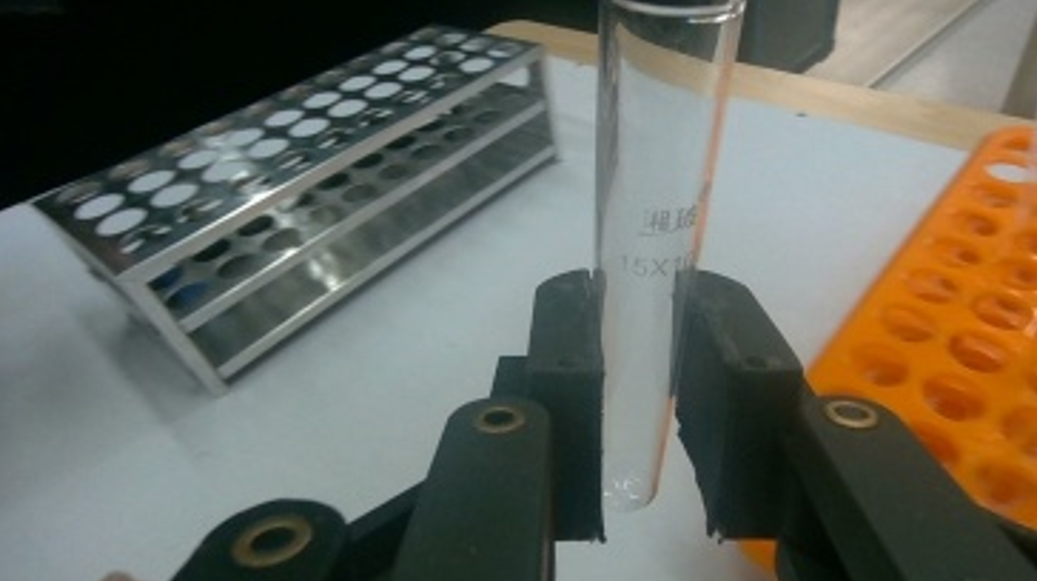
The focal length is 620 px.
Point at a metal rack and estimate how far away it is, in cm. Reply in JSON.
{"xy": [243, 223], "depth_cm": 26.2}
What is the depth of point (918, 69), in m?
2.006
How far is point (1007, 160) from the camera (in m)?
0.269
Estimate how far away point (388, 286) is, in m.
0.328
